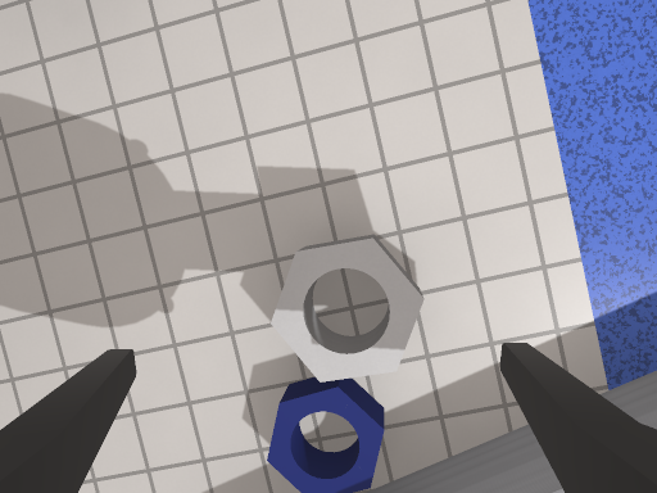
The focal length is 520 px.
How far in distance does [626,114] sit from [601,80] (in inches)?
0.51

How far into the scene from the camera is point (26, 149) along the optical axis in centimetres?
17.4

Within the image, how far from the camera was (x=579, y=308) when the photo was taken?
0.16m

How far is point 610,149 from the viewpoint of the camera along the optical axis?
0.511 ft

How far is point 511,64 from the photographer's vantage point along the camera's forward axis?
0.513 ft

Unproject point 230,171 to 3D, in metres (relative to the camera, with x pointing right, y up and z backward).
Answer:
(-0.032, 0.024, -0.168)

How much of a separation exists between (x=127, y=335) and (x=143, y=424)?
31mm

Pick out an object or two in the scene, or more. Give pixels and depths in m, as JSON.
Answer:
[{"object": "nut", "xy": [329, 344], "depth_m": 0.153}]

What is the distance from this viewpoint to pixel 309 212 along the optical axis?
0.17 meters

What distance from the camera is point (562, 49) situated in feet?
0.51

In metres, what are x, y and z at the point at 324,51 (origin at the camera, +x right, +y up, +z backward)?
(-0.001, 0.061, -0.162)

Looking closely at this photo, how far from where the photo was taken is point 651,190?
155 mm

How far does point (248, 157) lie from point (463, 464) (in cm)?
11.7

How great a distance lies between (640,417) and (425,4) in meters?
0.13

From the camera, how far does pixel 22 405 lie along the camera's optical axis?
0.18 m
